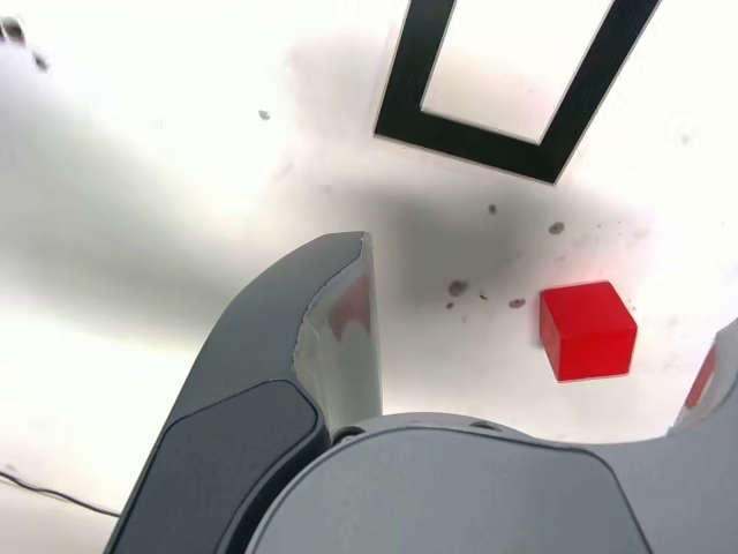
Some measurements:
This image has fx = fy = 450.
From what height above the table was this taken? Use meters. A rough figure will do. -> 0.21 m
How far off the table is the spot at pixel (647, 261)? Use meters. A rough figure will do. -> 0.00 m
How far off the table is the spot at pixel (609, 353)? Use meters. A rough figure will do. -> 0.04 m
